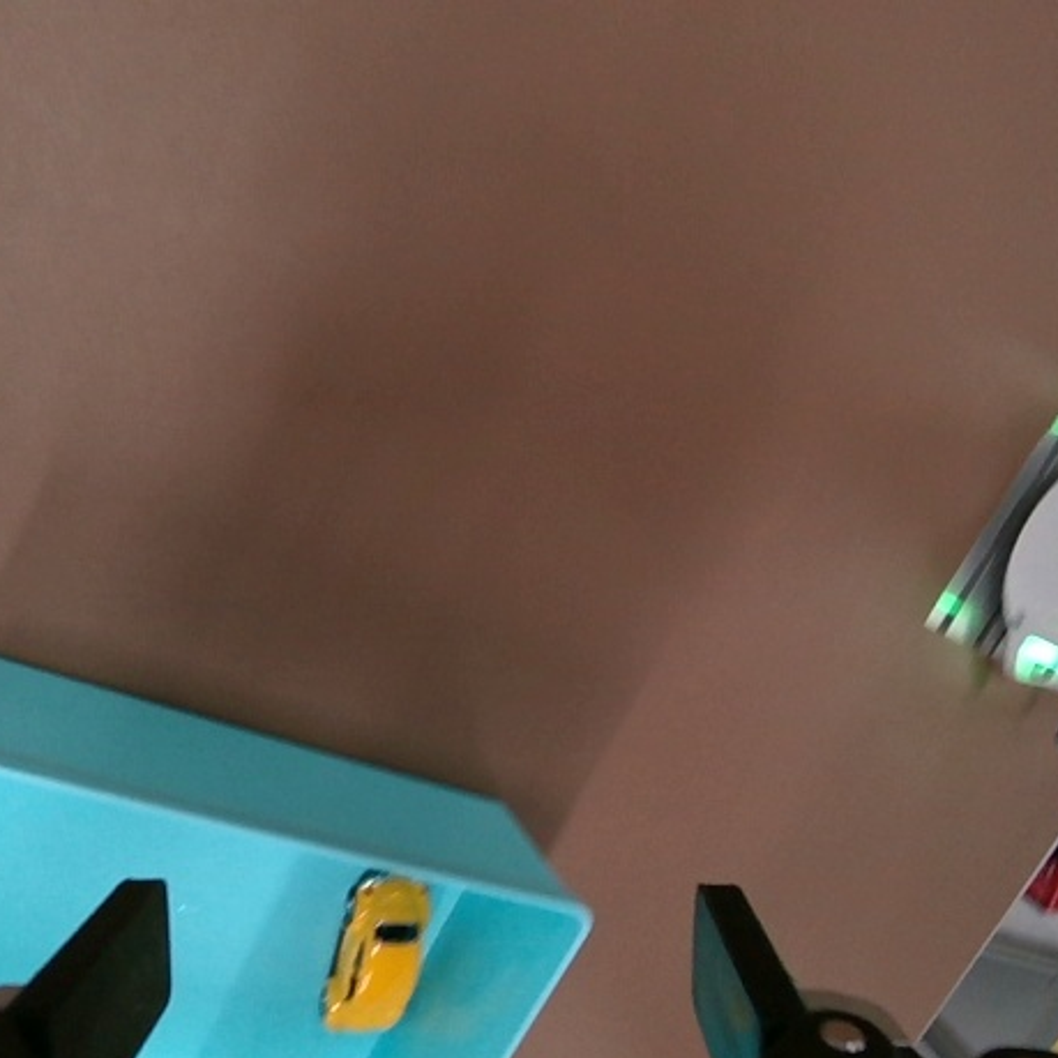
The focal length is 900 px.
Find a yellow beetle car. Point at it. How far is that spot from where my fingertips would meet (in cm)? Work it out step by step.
Where the fingertips would meet: pixel (435, 900), depth: about 16.4 cm
Yellow beetle car: pixel (374, 953), depth: about 48.7 cm
Ahead = object depth - fingertip depth = 48.7 - 16.4 = 32.3 cm
Right of the fingertips: about -5.3 cm
Down from the fingertips: about 15.1 cm
Distance = sqrt(ahead^2 + right^2 + down^2) = sqrt(32.3^2 + (-5.3)^2 + 15.1^2) = 36.0 cm
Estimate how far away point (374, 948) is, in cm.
48.6
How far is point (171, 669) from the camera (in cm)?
43.0
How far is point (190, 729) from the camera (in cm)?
41.8
